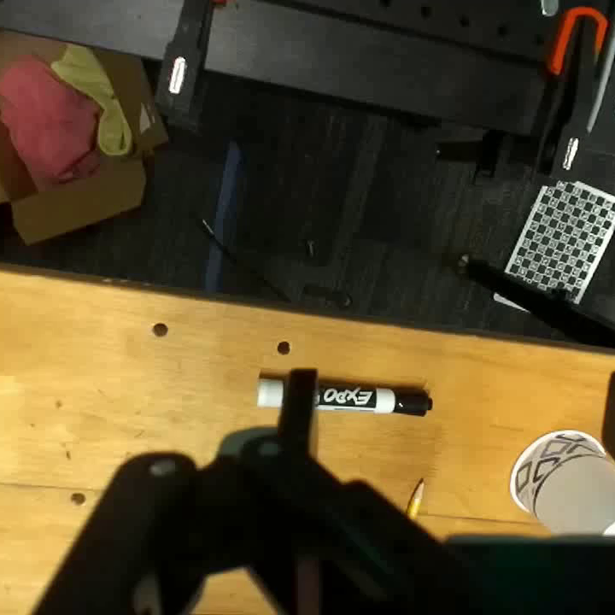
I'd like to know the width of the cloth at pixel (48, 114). Something like 5.6 in.
